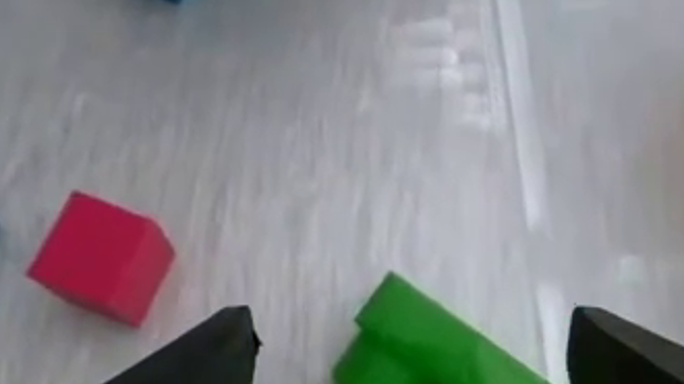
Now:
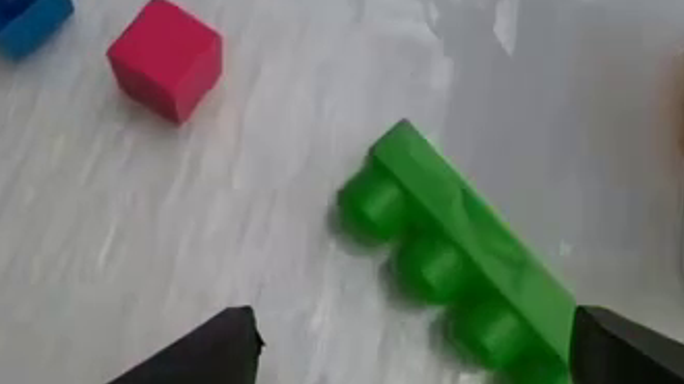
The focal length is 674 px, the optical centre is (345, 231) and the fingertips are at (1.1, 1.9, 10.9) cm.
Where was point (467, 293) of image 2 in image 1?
out of view
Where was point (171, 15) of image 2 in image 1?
[93, 210]
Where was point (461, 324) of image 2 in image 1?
out of view
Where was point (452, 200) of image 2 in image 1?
[467, 360]
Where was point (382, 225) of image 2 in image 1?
out of view
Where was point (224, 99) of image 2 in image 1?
[183, 279]
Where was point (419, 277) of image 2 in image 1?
out of view
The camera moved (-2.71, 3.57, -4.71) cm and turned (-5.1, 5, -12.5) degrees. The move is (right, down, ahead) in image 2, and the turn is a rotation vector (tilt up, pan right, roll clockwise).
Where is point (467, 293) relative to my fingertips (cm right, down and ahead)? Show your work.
In image 1: out of view, so can't triangulate
Depth by eye: about 24.8 cm
Right of the camera = (x - centre x) * depth / focal length = (467 - 345) * 24.8 / 674 = 4.5 cm
Down from the camera = (y - centre y) * depth / focal length = (293 - 231) * 24.8 / 674 = 2.3 cm
From the fingertips = (right, down, depth) - fingertips = (4.5, 2.3, 24.8) - (1.1, 1.9, 10.9) = (3.4, 0.4, 13.9) cm
Between the fingers? no
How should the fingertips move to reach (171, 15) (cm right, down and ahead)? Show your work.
In image 1: (93, 210)
Lens distortion: small
Corrected for the turn = (93, 210) rotated by (5.1, -5, 12.5) degrees = (39, 85)
Disparity in x = 39 - 171 = -132 px
Pixels from centre = 39 - 345 = -306 px
Depth = (focal length * move right - pixels from centre * move ahead) / disparity = (674 * (-2.71) - (-306) * (-4.71)) / (-132) = (-1826.54 - 1441.26) / (-132) = -3267.8 / (-132) = 24.8 cm
Right of the camera = (x - centre x) * depth / focal length = (171 - 345) * 24.8 / 674 = -6.4 cm
Down from the camera = (y - centre y) * depth / focal length = (15 - 231) * 24.8 / 674 = -7.9 cm
From the fingertips = (right, down, depth) - fingertips = (-6.4, -7.9, 24.8) - (1.1, 1.9, 10.9) = (-7.5, -9.8, 13.9) cm
Between the fingers? no
